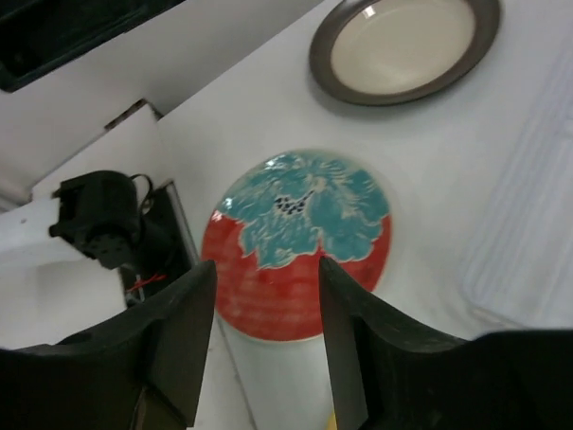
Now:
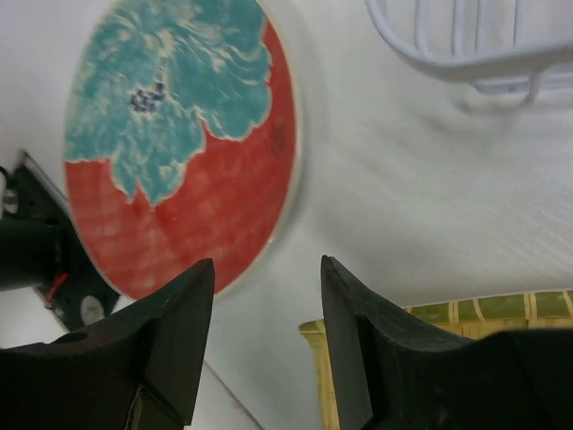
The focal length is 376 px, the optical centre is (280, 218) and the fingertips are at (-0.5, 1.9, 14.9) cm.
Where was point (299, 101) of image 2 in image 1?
[388, 263]
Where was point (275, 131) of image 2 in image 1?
[365, 269]
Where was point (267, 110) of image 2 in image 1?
[365, 256]
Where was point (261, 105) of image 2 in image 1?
[363, 251]
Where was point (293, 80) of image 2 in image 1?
[389, 250]
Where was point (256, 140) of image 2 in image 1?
[350, 268]
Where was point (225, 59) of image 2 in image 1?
[352, 215]
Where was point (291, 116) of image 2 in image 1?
[379, 268]
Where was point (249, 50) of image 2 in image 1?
[370, 221]
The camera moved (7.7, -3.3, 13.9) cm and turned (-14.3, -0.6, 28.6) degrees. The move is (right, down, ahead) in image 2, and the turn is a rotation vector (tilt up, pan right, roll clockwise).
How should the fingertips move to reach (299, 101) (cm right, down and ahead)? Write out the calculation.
Same point in image 1: (388, 263)
Lens distortion: small
Without the rotation = (388, 263) rotated by (14.3, 0.6, -28.6) degrees = (379, 113)
Parallax in x = 379 - 299 = 80 px
Pixels from centre = 379 - 280 = 99 px
Depth = (focal length * move right - pixels from centre * move ahead) / parallax = (376 * 7.7 - 99 * 13.9) / 80 = (2895.2 - 1376.1) / 80 = 1519.1 / 80 = 19.0 cm
Right of the camera = (x - centre x) * depth / focal length = (299 - 280) * 19.0 / 376 = 1.0 cm
Down from the camera = (y - centre y) * depth / focal length = (101 - 218) * 19.0 / 376 = -5.9 cm
Offset = (right, down, depth) - fingertips = (1.0, -5.9, 19.0) - (-0.5, 1.9, 14.9) = (1.5, -7.8, 4.1) cm
Is that point where the fingertips would close? no
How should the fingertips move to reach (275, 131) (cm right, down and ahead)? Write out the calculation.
Same point in image 1: (365, 269)
Lens distortion: small
Without the rotation = (365, 269) rotated by (14.3, 0.6, -28.6) degrees = (361, 130)
Parallax in x = 361 - 275 = 86 px
Pixels from centre = 361 - 280 = 81 px
Depth = (focal length * move right - pixels from centre * move ahead) / parallax = (376 * 7.7 - 81 * 13.9) / 86 = (2895.2 - 1125.9) / 86 = 1769.3 / 86 = 20.6 cm
Right of the camera = (x - centre x) * depth / focal length = (275 - 280) * 20.6 / 376 = -0.3 cm
Down from the camera = (y - centre y) * depth / focal length = (131 - 218) * 20.6 / 376 = -4.8 cm
Offset = (right, down, depth) - fingertips = (-0.3, -4.8, 20.6) - (-0.5, 1.9, 14.9) = (0.2, -6.7, 5.7) cm
Is that point where the fingertips would close? no
